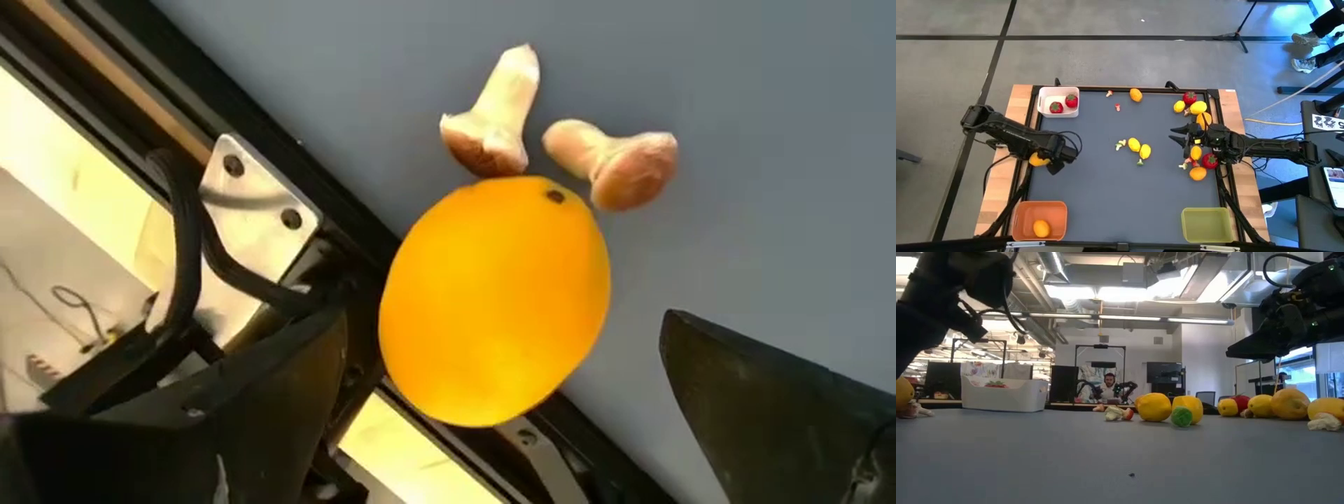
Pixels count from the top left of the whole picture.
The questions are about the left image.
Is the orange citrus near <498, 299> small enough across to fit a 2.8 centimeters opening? Nope
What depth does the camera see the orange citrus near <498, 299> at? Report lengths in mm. ~117 millimeters
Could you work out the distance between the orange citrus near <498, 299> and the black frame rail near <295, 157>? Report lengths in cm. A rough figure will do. ~12 centimeters
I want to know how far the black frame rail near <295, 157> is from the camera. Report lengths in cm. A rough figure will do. ~19 centimeters
